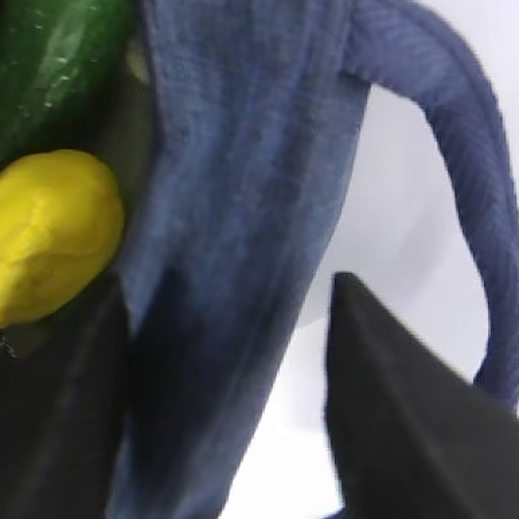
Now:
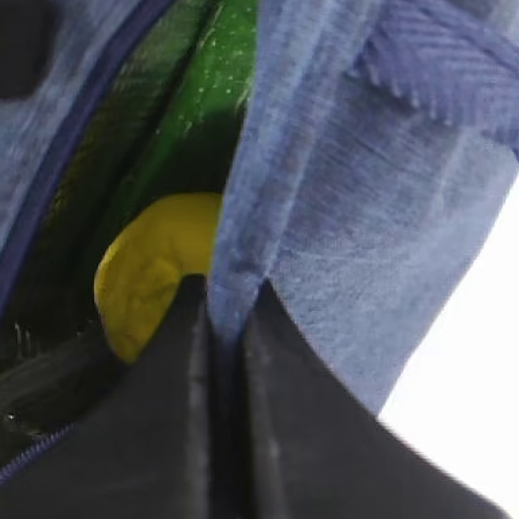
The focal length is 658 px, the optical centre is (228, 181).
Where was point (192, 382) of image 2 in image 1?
on the gripper
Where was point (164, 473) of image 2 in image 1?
on the gripper
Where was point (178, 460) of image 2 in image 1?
on the gripper
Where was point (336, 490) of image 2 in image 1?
on the gripper
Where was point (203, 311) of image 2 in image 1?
on the gripper
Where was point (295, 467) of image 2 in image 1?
on the gripper
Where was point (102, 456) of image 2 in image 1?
on the gripper
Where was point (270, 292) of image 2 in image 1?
on the gripper
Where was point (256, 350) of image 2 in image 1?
on the gripper
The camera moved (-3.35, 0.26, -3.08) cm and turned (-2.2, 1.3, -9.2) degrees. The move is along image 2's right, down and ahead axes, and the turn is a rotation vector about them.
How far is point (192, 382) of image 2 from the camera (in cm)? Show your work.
Match in image 1: it moves with the camera, so can't triangulate
Estimated depth ≈ 8.2 cm
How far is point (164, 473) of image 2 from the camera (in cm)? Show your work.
Match in image 1: it moves with the camera, so can't triangulate
Estimated depth ≈ 6.4 cm
